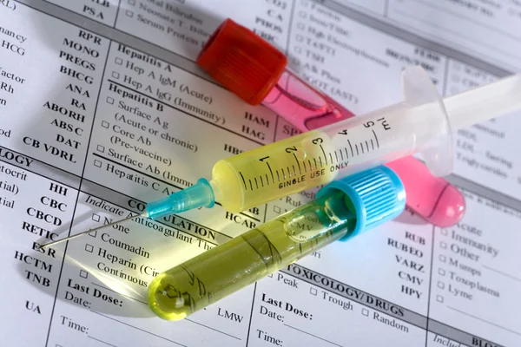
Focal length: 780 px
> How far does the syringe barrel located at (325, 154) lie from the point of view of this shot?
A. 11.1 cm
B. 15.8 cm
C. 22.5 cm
C
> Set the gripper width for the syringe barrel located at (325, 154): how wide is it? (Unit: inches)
0.6 in.
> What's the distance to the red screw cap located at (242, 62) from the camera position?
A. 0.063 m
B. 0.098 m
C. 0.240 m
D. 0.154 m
C
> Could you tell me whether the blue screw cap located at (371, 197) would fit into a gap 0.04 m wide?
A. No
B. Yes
B
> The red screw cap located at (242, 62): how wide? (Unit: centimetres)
1.9 cm.
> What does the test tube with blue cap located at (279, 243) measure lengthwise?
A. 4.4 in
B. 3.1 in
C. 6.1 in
B
